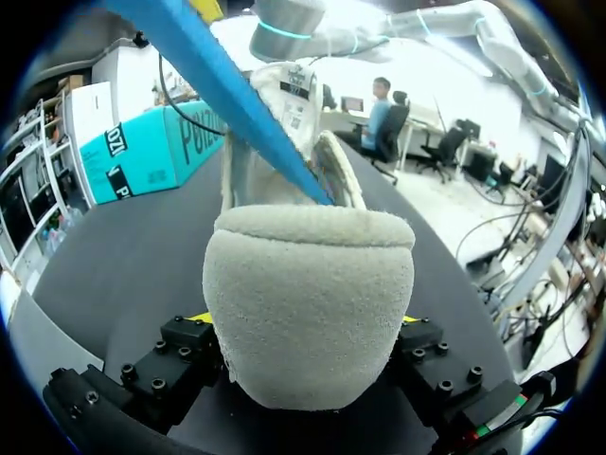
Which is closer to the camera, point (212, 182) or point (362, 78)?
point (212, 182)

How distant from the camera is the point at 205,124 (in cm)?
40.9

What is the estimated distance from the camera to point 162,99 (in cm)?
206.3

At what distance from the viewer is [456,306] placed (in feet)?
0.454

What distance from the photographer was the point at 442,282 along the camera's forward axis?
162 millimetres

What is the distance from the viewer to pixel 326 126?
2.817 metres

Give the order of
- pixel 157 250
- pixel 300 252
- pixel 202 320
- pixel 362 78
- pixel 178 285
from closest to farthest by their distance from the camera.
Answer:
pixel 300 252, pixel 202 320, pixel 178 285, pixel 157 250, pixel 362 78

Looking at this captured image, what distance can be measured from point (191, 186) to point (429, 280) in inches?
15.26

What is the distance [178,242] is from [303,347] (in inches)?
8.15

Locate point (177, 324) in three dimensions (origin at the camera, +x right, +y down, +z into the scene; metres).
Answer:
(-0.056, 0.040, 0.068)

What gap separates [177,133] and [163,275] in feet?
0.908

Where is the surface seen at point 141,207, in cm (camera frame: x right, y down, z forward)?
(-29.1, -4.7, 26.7)

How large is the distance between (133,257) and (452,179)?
12.667ft

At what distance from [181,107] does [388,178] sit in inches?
96.13

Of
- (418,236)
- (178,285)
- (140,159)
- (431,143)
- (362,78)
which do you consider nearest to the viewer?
(178,285)

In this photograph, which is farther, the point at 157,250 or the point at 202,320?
the point at 157,250

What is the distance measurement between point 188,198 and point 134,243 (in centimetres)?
11.8

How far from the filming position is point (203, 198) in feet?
0.922

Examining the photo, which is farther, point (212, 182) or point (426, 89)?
point (426, 89)

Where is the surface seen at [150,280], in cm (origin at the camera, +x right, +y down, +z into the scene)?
(-15.5, 4.7, 15.3)

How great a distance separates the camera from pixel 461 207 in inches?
77.13

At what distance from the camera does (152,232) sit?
0.211m

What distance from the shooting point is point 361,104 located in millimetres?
2373
